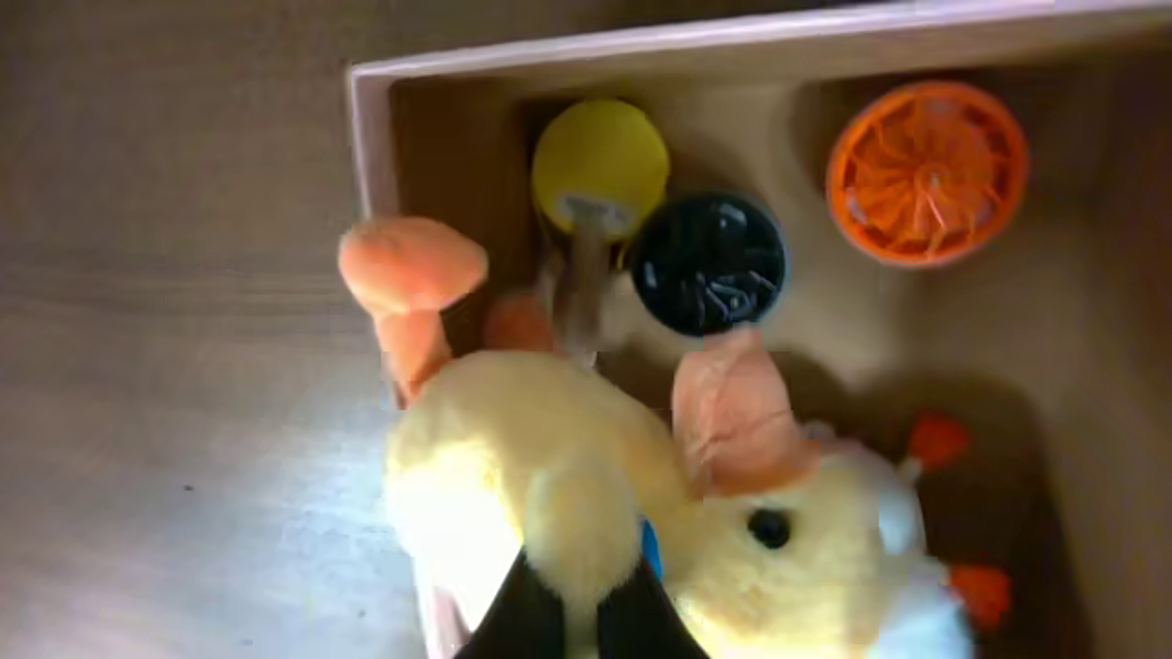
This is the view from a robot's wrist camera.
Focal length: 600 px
the yellow disc at (599,158) span across: 4.8 cm
deeper of the orange spoked disc at (929,158) and the yellow disc at (599,158): the yellow disc
